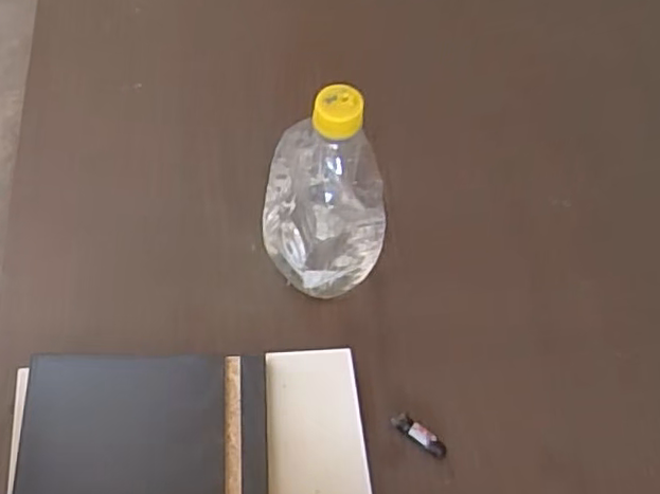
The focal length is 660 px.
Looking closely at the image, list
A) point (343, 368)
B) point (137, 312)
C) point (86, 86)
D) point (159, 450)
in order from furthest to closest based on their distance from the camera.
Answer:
point (86, 86), point (137, 312), point (343, 368), point (159, 450)

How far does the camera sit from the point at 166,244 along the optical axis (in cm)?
57.8

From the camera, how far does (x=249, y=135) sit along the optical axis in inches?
24.61

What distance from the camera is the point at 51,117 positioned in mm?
605

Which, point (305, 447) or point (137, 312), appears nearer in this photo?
point (305, 447)

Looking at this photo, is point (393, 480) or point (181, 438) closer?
point (181, 438)

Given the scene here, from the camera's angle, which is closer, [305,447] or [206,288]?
[305,447]

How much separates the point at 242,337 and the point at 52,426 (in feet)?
0.572

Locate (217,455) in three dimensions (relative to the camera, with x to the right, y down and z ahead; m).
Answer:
(-0.076, 0.142, 0.434)

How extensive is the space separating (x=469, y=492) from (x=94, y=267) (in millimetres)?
357

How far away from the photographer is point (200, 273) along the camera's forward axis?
0.577 meters

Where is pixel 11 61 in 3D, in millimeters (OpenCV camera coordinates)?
(-719, -419, 1453)

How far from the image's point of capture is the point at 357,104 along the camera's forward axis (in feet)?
1.381

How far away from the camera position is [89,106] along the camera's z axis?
625 mm

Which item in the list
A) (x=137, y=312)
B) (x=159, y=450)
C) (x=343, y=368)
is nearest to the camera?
(x=159, y=450)

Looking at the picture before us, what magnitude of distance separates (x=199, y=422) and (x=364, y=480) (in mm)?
122

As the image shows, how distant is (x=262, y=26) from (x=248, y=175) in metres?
0.186

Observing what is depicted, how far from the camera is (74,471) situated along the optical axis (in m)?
0.422

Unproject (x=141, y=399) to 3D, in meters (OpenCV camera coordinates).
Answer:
(-0.133, 0.108, 0.449)

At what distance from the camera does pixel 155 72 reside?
66.0cm

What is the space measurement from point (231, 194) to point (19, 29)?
116.4 centimetres

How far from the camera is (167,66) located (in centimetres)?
67.8

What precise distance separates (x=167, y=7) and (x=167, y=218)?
0.260 metres
